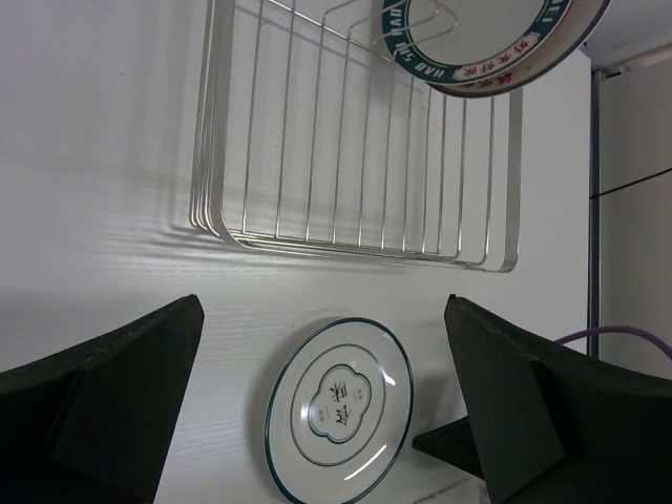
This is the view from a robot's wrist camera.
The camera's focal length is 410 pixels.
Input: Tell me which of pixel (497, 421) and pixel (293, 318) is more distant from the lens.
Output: Pixel (293, 318).
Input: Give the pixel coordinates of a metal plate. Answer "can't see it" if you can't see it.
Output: can't see it
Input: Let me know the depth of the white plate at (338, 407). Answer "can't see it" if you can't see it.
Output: About 39.7 cm.
